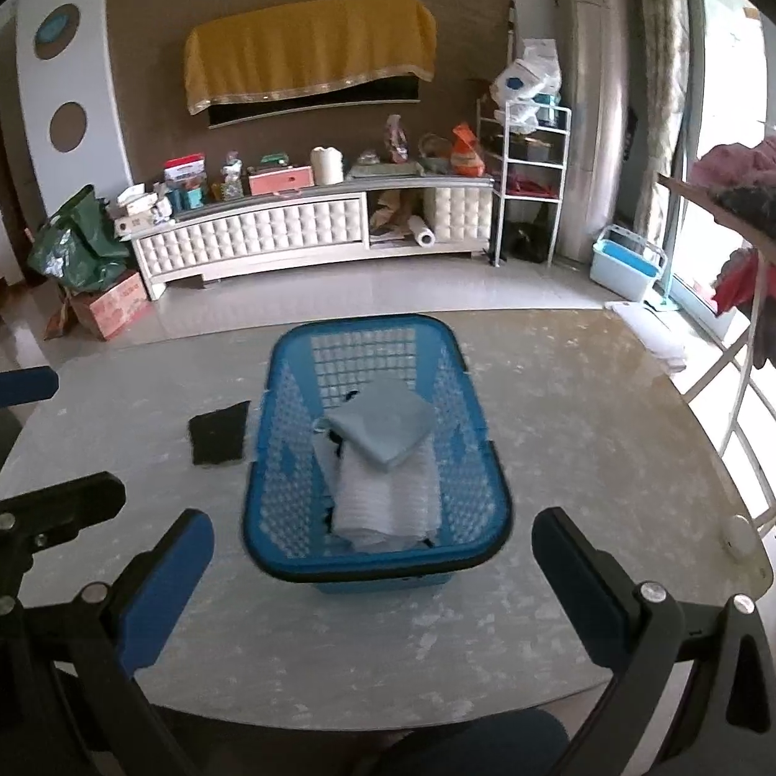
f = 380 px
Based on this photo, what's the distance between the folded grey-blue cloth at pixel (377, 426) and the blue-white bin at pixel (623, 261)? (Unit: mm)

Somewhere around 1696mm.

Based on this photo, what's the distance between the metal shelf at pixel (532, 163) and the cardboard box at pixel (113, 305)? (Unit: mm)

Somewhere around 1906mm.

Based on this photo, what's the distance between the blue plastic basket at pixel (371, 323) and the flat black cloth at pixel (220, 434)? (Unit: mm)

Somewhere around 230mm.

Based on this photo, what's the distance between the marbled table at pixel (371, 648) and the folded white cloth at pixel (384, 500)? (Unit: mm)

Somewhere around 131mm.

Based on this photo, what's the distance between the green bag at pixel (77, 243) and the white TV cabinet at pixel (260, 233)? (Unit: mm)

Somewhere around 852mm.

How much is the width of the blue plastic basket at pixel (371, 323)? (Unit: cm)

Roughly 17.0cm.

